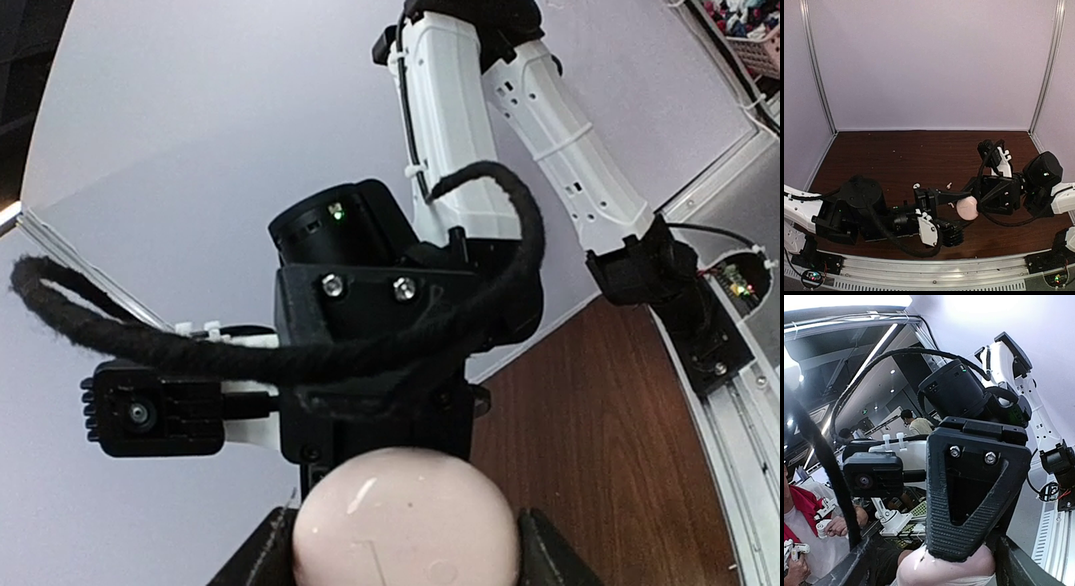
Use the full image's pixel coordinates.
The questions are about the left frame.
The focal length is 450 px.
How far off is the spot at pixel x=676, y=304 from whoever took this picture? 37.4 cm
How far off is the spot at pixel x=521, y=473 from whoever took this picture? 50.1 cm
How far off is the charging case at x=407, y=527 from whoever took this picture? 7.7 cm
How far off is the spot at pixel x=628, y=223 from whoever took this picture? 33.6 cm
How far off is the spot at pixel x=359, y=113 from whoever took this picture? 57.4 cm
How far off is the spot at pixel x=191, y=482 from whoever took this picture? 73.1 cm
